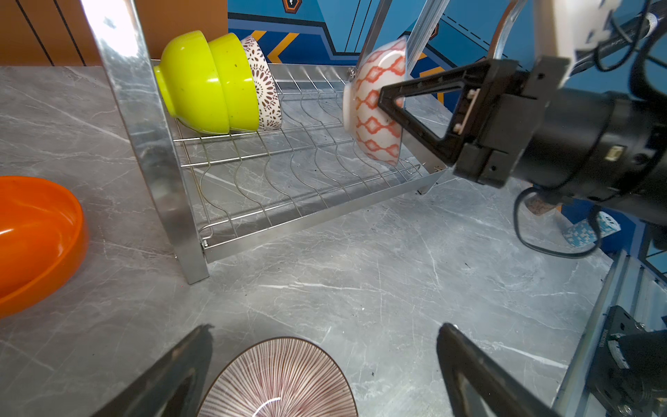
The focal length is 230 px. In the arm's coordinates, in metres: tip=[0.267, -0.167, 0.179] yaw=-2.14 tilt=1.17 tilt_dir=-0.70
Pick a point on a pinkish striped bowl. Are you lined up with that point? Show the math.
Pinkish striped bowl: pixel (281, 379)
Where the gripper would land if lowered straight down: (280, 372)
Offset right in the picture ≈ 0.003 m
Offset up in the picture ≈ -0.004 m
Picture right, in the arm's axes = (cos(yaw), sin(yaw)) = (cos(-2.14), sin(-2.14)) = (-0.539, -0.842)
Picture up, in the arm's axes = (-sin(yaw), cos(yaw)) = (0.842, -0.539)
Move = offset right × picture right + offset up × picture up = 0.003 × (-0.539, -0.842) + (-0.004) × (0.842, -0.539) = (-0.005, 0.000) m
New position = tip + move = (0.267, -0.167) + (-0.005, 0.000) = (0.262, -0.167) m
Length of the move = √((-0.005)² + 0.000²) = 0.005 m
Lined up (within 0.02 m)? 0.005 < 0.02, so yes
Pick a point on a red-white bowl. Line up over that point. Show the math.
Red-white bowl: pixel (375, 104)
Where the gripper would land if lowered straight down: (280, 372)
Offset right in the picture ≈ 0.045 m
Offset up in the picture ≈ 0.178 m
Picture right, in the arm's axes = (cos(yaw), sin(yaw)) = (cos(-2.14), sin(-2.14)) = (-0.539, -0.842)
Picture up, in the arm's axes = (-sin(yaw), cos(yaw)) = (0.842, -0.539)
Move = offset right × picture right + offset up × picture up = 0.045 × (-0.539, -0.842) + 0.178 × (0.842, -0.539) = (0.126, -0.134) m
New position = tip + move = (0.267, -0.167) + (0.126, -0.134) = (0.393, -0.301) m
Length of the move = √(0.126² + (-0.134)²) = 0.184 m
Lined up to begin with (within 0.02 m)? 0.184 ≥ 0.02, so no
